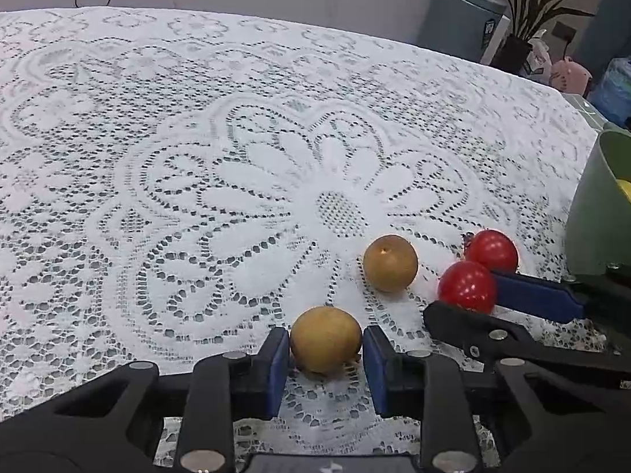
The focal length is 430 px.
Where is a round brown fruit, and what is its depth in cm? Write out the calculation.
Position in the image: (390, 259)
Edges: (390, 234), (390, 292)
Size in the image = 292 - 234 = 58 px
Actual size: about 2.7 cm
Depth = focal length * actual size / size in the image = 430 * 2.7 / 58 = 20.0 cm
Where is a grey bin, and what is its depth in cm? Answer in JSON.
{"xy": [464, 15], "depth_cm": 127.9}
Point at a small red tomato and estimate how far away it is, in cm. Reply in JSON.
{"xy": [466, 285], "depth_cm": 19.3}
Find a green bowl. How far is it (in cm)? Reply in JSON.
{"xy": [607, 231], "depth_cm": 20.0}
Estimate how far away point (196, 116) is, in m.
0.265
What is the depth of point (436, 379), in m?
0.090
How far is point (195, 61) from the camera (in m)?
0.318
